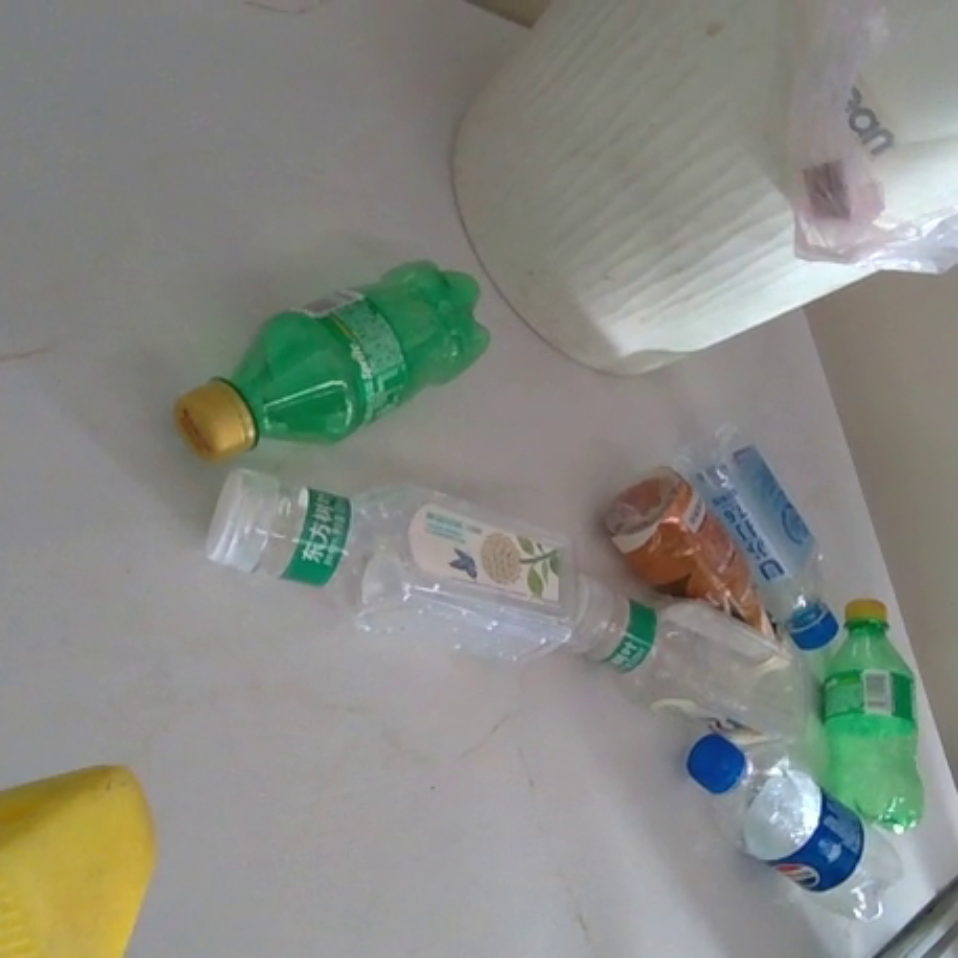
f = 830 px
> Trimming one side off the image so that the blue-capped bottle at (774, 810) stays in, which side goes, the left or right?
left
> Scrolling through this picture from its upper end, which of the blue-capped bottle at (774, 810) or the small green bottle at (341, 360) do you come across first?
the small green bottle
> Looking at the front of a transparency of this image, is the small green bottle at (341, 360) on the right or left of the blue-capped bottle at (774, 810)?
left
> If this photo were flipped upside down, would the small green bottle at (341, 360) appear below the blue-capped bottle at (774, 810)?
yes
